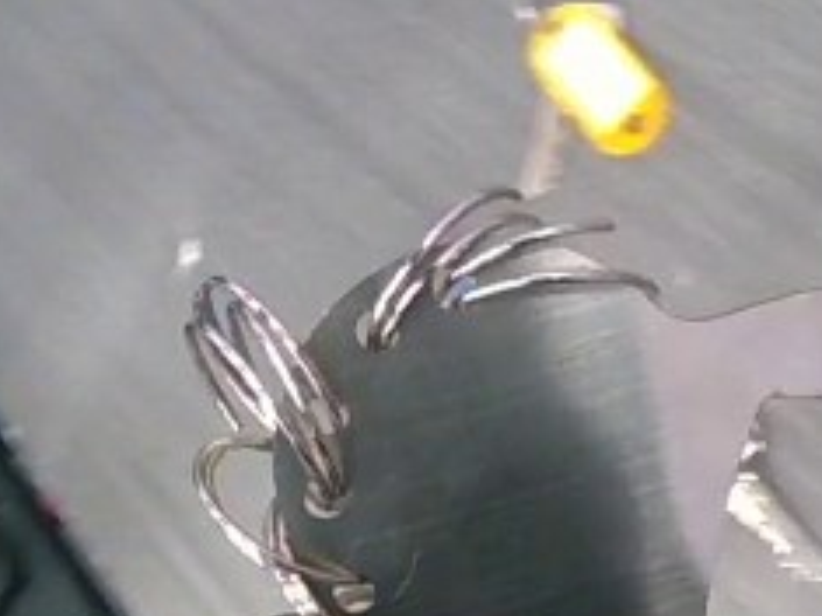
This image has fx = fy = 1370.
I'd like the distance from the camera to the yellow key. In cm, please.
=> Around 35.0 centimeters
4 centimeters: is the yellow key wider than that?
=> Nope
